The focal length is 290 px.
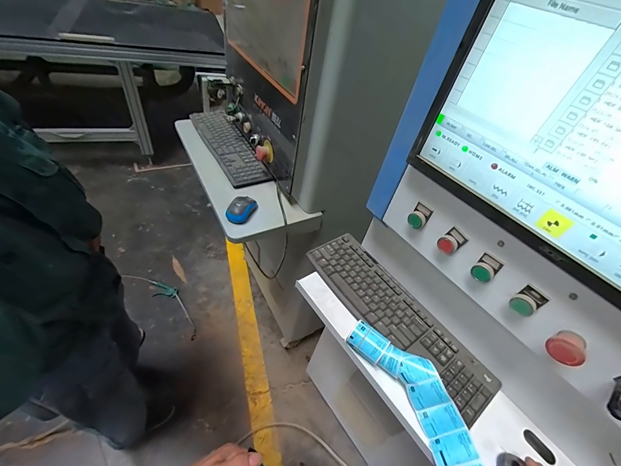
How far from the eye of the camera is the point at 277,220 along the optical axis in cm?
74.7

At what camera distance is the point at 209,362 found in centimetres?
149.6

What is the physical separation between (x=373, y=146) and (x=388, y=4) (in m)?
0.28

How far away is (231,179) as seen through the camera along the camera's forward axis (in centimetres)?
81.6

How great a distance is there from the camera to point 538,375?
0.55 metres

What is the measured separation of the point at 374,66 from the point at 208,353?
150.6 centimetres

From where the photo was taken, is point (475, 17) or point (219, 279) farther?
point (219, 279)

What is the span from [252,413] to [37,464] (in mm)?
847

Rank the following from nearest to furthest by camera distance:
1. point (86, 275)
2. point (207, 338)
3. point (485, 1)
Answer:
point (485, 1)
point (86, 275)
point (207, 338)

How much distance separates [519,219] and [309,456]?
4.549 feet

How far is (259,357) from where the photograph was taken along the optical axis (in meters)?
1.52

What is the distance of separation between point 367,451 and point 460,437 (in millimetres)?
1018

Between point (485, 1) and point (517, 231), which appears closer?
point (485, 1)

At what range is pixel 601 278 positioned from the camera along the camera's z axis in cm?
32.3

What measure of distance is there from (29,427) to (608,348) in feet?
6.27

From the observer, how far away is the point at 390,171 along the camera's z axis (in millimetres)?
523

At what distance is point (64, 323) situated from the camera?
52.6 cm

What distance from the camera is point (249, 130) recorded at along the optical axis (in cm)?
87.2

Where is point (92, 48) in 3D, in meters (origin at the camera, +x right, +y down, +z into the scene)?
(-1.530, -1.294, 2.023)

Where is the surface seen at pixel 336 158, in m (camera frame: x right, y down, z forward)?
(0.063, -0.181, 0.701)

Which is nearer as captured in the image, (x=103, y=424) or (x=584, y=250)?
(x=584, y=250)

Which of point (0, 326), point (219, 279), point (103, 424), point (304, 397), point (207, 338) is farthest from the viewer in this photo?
point (219, 279)

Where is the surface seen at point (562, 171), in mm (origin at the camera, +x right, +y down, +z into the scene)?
(280, -69, 320)
